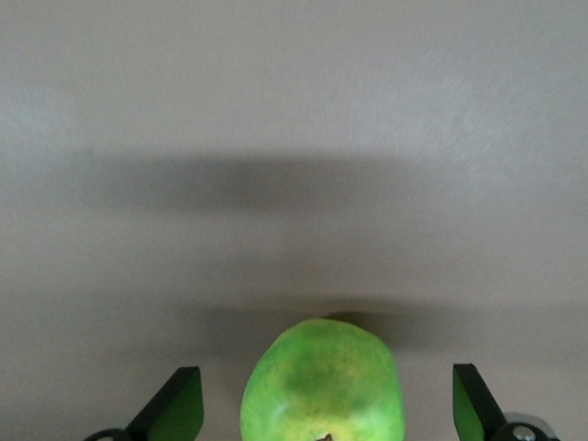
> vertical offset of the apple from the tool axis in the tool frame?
down 0.7 in
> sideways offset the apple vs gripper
left 0.1 in
